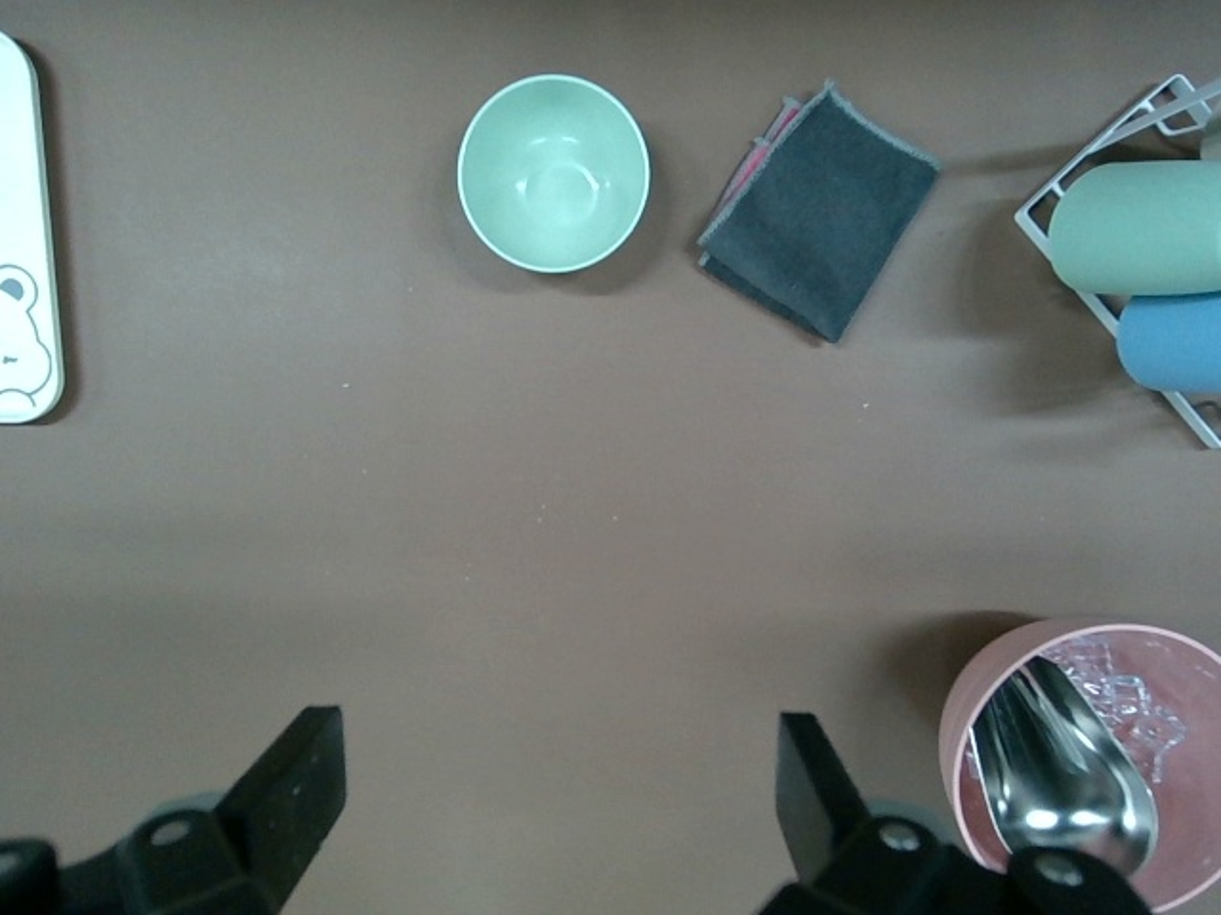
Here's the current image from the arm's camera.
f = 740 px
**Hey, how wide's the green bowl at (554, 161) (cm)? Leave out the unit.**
12.1

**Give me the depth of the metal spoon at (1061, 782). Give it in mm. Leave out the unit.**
485

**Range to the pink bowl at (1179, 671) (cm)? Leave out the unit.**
49.4

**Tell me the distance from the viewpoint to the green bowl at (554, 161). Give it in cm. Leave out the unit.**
49.8

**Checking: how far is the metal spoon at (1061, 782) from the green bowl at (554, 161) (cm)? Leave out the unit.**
53.7

